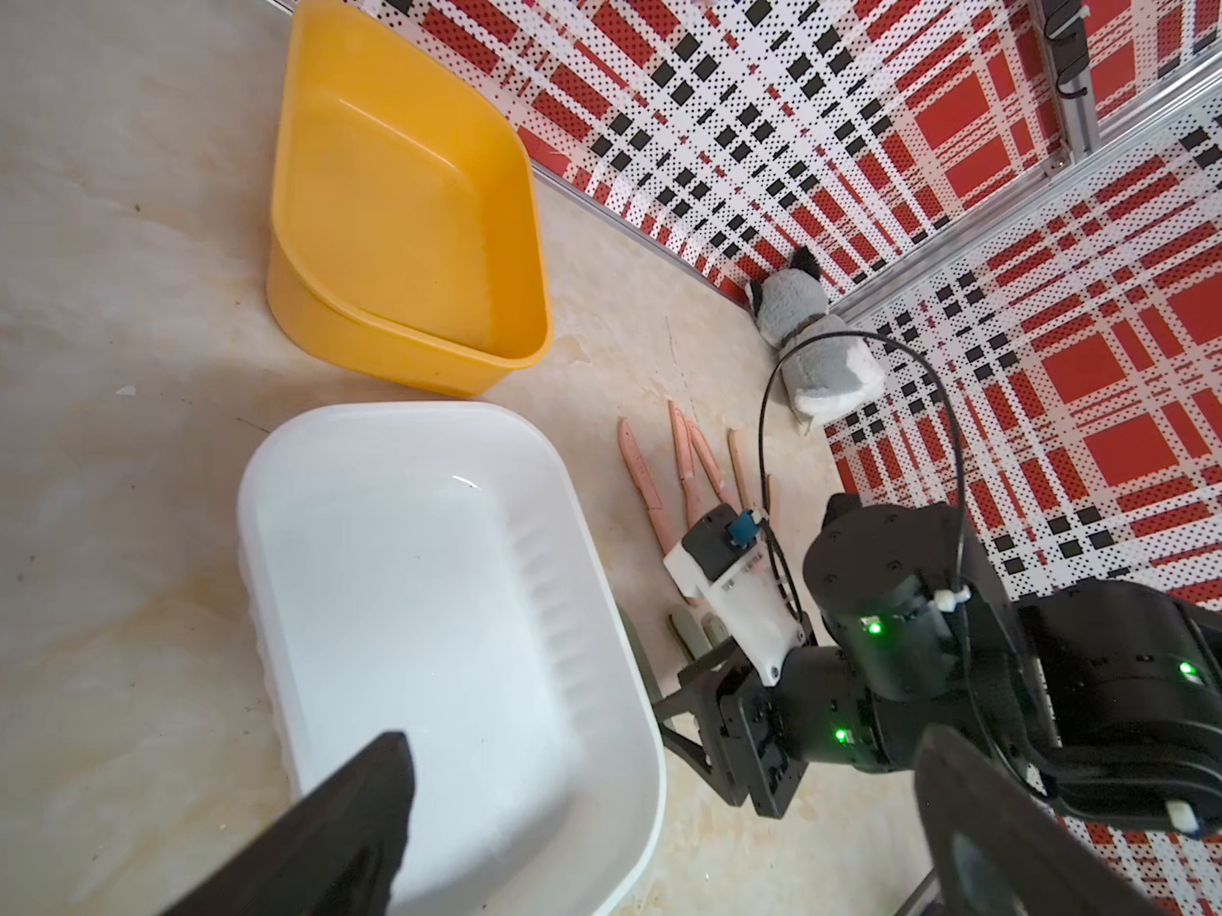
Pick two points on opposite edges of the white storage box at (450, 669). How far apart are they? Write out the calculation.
Physical size ~ 16.6 cm
Edge pixels: (276, 716), (619, 624)
Size in pixels = sqrt((619 - 276)**2 + (716 - 624)**2) = 355 px
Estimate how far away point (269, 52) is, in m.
0.365
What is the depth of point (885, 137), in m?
0.665
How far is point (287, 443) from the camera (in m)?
0.224
